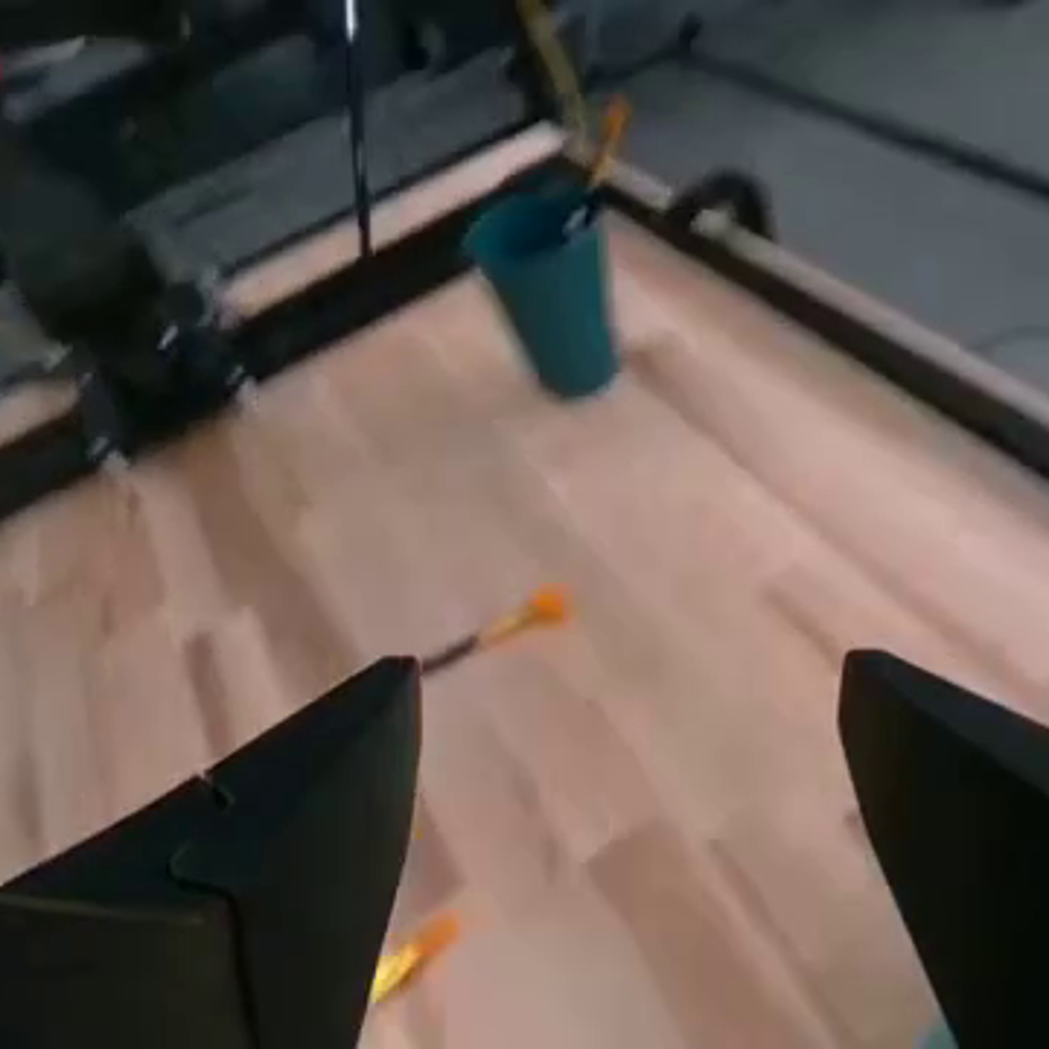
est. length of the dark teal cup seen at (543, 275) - 12.3 cm
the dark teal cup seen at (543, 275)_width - 6.3 cm
